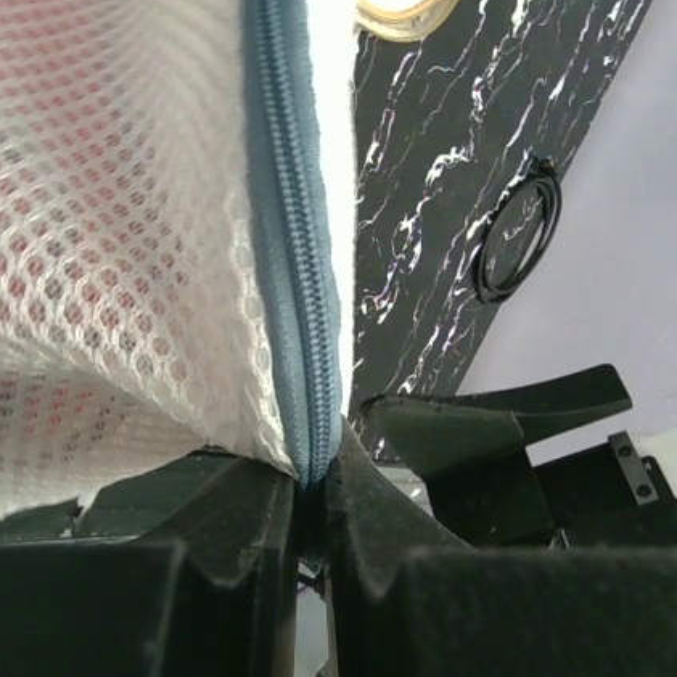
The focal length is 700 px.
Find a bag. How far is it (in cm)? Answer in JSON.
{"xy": [4, 193], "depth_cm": 12.3}
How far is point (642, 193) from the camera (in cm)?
76.4
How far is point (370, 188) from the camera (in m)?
0.514
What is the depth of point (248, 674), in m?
0.056
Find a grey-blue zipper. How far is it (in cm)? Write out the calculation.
Location: (291, 245)
Edges: (255, 220), (327, 213)
Span in the image = sqrt((327 - 255)^2 + (220 - 213)^2) = 72 px
Actual span: about 1.0 cm
Depth = focal length * actual span / span in the image = 700 * 1.0 / 72 = 9.7 cm
